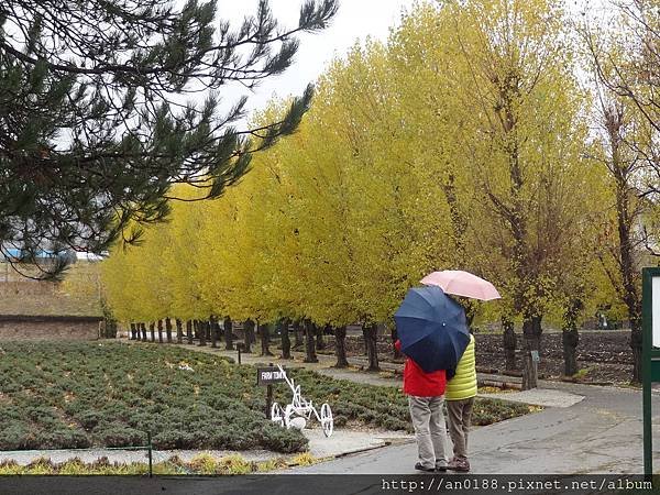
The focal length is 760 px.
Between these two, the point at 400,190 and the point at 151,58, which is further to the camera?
the point at 400,190

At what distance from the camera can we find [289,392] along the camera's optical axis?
16.9 meters

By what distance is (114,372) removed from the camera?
22297 millimetres

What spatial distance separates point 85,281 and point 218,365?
45395mm

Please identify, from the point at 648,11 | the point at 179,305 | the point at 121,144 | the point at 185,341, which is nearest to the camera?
the point at 121,144

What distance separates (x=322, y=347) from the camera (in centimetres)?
4303

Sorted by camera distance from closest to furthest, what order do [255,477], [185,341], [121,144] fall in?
[121,144], [255,477], [185,341]

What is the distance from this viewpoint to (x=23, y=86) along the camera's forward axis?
5.75 m

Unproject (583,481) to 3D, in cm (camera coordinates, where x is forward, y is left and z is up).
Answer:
(712, -237, -218)

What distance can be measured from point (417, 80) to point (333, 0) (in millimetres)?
12641

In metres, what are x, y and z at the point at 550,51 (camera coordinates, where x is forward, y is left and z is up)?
(18.22, -5.27, 4.69)

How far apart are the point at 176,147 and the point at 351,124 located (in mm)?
19520

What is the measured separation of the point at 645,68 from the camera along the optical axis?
15.1m

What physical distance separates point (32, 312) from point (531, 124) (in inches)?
2034

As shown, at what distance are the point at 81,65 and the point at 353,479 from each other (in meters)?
4.84

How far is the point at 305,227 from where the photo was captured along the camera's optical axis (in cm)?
2558

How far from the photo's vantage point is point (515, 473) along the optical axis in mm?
7582

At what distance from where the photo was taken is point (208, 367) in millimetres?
24672

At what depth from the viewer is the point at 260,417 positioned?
39.9 ft

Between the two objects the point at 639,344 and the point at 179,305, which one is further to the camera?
the point at 179,305

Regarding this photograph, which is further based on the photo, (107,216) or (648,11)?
(648,11)

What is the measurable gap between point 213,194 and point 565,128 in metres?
12.7

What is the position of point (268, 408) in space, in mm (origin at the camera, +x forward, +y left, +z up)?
(11852, 949, -2504)
